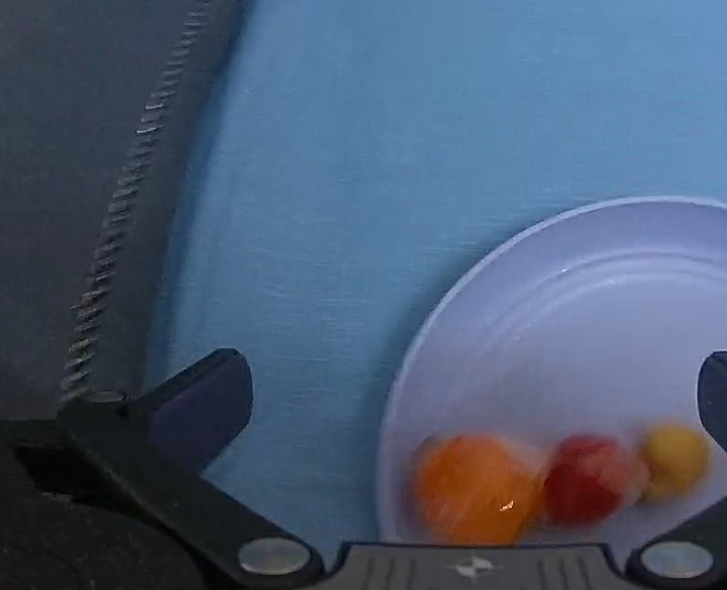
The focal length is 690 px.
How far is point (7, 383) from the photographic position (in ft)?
0.607

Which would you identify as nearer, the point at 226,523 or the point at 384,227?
the point at 226,523

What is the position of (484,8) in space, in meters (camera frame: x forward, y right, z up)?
(0.321, 0.059, 0.144)

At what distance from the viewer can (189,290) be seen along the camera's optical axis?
259 millimetres

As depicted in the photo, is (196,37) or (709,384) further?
(196,37)

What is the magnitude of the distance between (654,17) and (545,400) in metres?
0.211

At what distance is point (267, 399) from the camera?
0.799ft

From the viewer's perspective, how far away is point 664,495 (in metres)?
0.207

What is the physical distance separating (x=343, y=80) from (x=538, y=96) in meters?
0.090

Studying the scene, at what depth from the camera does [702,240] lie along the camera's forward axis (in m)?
0.235

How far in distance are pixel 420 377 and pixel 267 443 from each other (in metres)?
0.060

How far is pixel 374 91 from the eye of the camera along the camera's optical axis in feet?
0.993

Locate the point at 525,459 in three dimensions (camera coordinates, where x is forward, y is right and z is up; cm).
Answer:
(19.7, 4.7, -5.0)

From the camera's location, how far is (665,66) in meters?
0.292

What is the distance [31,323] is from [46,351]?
0.011m

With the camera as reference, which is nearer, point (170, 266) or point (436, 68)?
point (170, 266)

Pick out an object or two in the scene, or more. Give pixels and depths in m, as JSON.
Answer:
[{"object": "blue cloth", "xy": [592, 55], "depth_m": 0.300}]

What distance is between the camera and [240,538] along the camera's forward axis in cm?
7.1
